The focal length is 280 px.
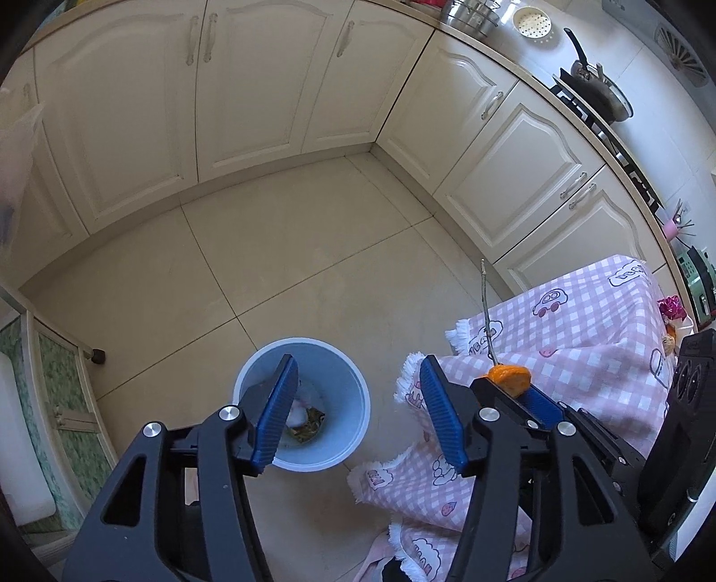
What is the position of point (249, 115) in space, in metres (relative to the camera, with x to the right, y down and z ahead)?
(-0.331, -0.538, 0.674)

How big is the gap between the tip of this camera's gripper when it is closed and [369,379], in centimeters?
67.0

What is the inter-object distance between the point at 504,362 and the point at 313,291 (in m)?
0.636

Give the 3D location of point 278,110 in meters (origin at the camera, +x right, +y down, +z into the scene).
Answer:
(-0.256, -0.584, 0.728)

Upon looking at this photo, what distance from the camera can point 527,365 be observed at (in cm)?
24.6

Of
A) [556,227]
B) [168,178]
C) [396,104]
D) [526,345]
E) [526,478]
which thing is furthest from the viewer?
[396,104]

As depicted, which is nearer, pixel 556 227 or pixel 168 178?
pixel 168 178

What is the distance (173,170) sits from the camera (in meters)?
0.645

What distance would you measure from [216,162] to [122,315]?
0.562 meters

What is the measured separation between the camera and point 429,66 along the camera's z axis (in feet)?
2.650

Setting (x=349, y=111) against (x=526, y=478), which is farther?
(x=349, y=111)

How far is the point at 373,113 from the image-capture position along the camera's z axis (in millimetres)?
1023

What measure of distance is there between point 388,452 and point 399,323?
409 millimetres

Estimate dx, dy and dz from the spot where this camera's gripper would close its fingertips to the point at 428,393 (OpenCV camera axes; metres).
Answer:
(0.029, 0.007, -0.025)

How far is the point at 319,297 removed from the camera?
32.70 inches

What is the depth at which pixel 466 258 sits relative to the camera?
1.158 m

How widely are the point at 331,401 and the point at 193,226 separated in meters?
0.692

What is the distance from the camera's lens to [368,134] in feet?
3.763

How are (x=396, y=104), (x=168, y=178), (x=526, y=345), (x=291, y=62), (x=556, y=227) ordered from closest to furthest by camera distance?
(x=526, y=345) → (x=291, y=62) → (x=168, y=178) → (x=556, y=227) → (x=396, y=104)

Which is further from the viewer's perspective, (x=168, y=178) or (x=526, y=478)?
(x=168, y=178)

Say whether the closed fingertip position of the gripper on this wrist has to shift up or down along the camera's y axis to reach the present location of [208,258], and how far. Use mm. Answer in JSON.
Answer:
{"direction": "up", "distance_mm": 134}

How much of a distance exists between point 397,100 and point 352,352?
106.4cm

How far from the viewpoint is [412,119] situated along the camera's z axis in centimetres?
101.3

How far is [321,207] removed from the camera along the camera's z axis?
0.996m

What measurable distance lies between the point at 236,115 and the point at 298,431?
0.886 m

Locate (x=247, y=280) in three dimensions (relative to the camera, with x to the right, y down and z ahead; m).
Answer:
(-0.324, -0.033, 0.770)

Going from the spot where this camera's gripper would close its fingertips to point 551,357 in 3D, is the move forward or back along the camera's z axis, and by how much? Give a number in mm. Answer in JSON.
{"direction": "forward", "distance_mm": 94}
